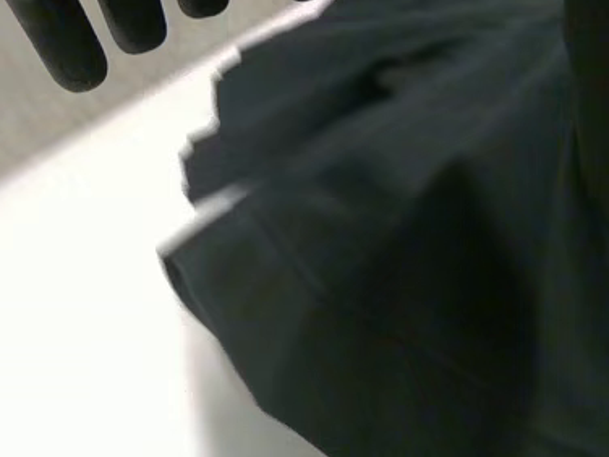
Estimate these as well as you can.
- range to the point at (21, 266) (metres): 0.516
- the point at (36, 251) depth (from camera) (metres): 0.524
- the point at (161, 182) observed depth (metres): 0.535
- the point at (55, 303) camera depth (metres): 0.467
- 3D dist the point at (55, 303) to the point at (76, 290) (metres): 0.017
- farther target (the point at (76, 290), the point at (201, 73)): point at (201, 73)
